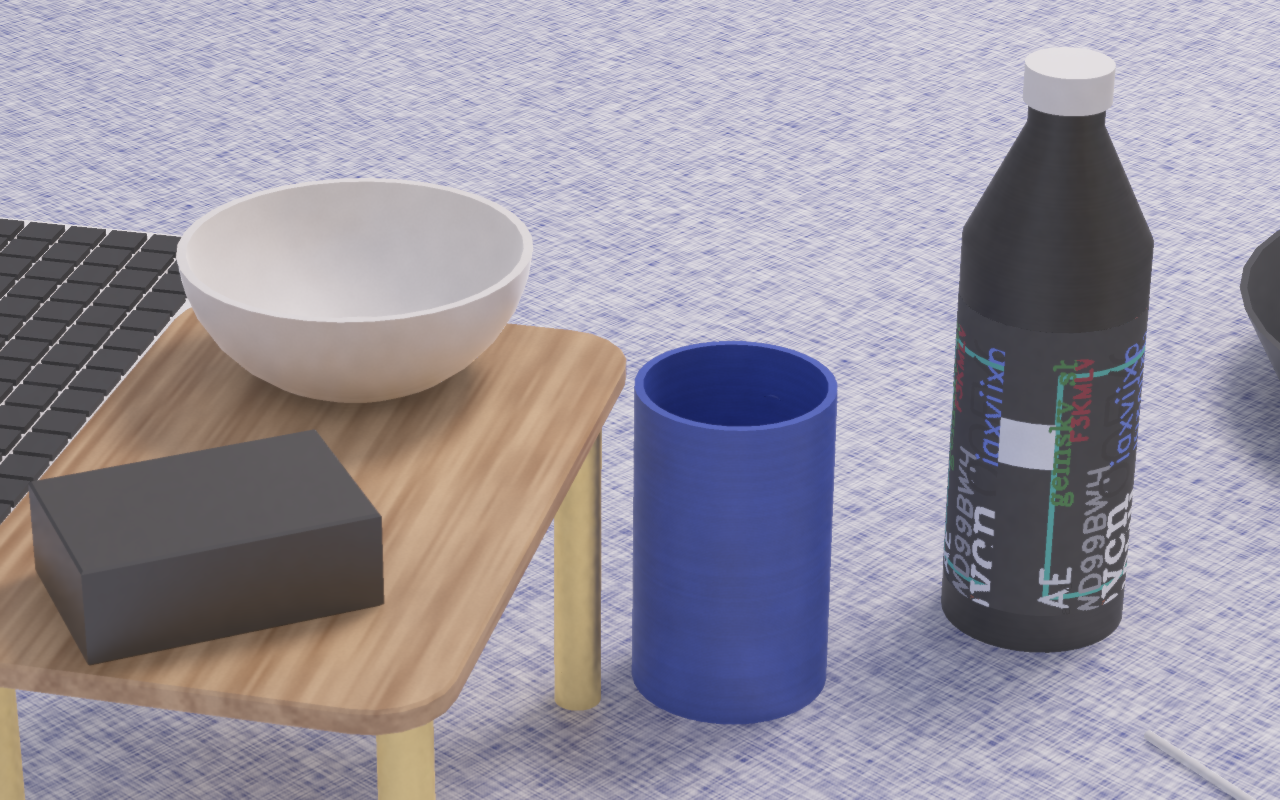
<question>What's the as-the-crow-flies distance from the bottle near [1048, 375] to the bowl near [355, 275]?
A: 9.2 inches
B: 5.4 inches</question>
<answer>A</answer>
<question>Find the depth of the bowl near [355, 275].
A: 67.1 inches
B: 43.1 inches</question>
<answer>B</answer>
<question>Find how much deeper the spot at pixel [844, 508] is than the spot at pixel [678, 483] in this image.
A: 6.8 inches
B: 30.6 inches
C: 14.4 inches</question>
<answer>A</answer>
<question>Along the viewing direction, how far away is the mug near [732, 530]?
A: 26.2 inches
B: 69.1 inches
C: 16.1 inches
D: 42.5 inches</question>
<answer>D</answer>
<question>Please tell me the depth of the box near [205, 545] as seen from the camera.
A: 35.4 inches
B: 65.5 inches</question>
<answer>A</answer>
<question>In this image, is the bottle near [1048, 375] over 30 inches away from the camera?
A: No
B: Yes</question>
<answer>B</answer>
<question>For this image, determine the depth of the spot at pixel [194, 30].
A: 42.6 inches
B: 67.5 inches</question>
<answer>B</answer>
<question>What distance is the spot at pixel [1236, 397] from the camera at?
A: 92.6 inches
B: 52.7 inches</question>
<answer>B</answer>
